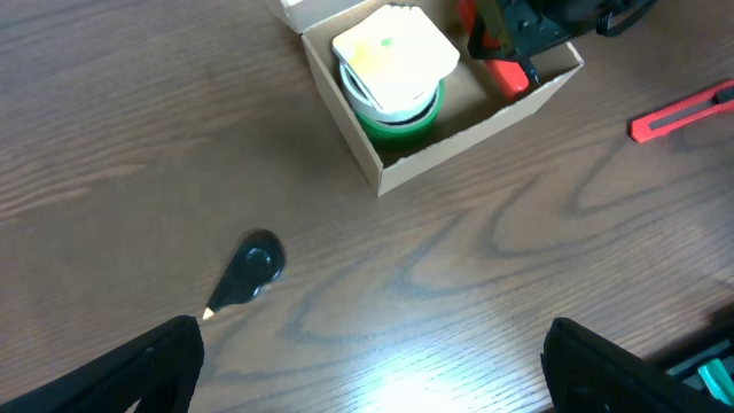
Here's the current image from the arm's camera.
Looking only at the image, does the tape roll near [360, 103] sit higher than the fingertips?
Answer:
yes
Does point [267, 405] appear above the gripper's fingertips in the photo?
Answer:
no
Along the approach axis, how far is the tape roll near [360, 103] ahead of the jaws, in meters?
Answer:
0.249 m
